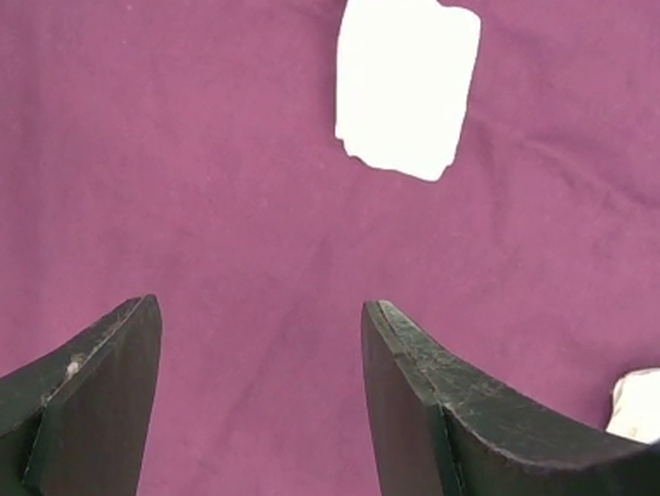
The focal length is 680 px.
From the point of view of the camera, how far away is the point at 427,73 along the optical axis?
303 millimetres

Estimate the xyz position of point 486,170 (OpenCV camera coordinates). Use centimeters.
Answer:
(7.6, -3.8, 33.4)

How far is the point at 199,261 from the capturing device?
1.083 feet

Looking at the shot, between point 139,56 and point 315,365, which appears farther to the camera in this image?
point 315,365

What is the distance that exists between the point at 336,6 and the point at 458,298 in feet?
0.504

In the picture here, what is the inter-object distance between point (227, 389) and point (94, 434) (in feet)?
0.818

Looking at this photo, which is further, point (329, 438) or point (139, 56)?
point (329, 438)

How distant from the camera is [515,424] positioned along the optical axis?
80mm

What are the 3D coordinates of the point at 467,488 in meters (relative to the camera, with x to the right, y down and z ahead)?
(0.013, 0.022, 0.063)

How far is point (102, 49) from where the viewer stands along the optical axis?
12.33 inches

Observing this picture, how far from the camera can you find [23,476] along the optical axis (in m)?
0.070

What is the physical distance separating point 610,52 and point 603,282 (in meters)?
0.112

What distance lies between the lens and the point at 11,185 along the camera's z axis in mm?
319

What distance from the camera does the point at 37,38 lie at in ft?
1.017

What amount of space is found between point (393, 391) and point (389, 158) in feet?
0.737

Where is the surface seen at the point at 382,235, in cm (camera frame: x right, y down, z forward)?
(2.5, -0.6, 33.5)

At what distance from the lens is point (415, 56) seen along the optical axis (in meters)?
0.301

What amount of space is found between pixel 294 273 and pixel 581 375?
155 millimetres

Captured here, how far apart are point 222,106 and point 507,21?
141mm

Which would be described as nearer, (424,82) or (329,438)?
(424,82)

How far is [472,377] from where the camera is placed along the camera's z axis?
9.9 centimetres
